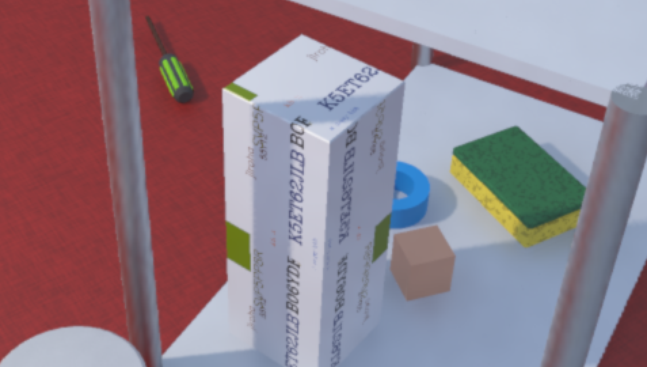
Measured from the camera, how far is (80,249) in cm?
75.8

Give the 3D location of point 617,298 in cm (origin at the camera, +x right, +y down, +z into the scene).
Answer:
(20.0, 7.8, 73.2)

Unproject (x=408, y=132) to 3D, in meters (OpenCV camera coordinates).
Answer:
(0.068, -0.041, 0.859)

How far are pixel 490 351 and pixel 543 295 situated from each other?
0.213ft

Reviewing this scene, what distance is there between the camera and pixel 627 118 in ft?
1.251

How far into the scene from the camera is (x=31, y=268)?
0.743 meters

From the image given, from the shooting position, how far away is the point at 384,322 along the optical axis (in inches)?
27.88

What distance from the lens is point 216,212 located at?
2.598 ft

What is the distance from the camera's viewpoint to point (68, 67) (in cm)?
92.1

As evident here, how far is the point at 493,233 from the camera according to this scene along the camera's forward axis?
0.776 metres

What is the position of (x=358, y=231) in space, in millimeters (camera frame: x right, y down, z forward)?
(20, 27, 615)

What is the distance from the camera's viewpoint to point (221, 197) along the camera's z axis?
2.638 feet

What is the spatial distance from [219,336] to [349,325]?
0.088m

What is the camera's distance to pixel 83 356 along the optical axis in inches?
21.55
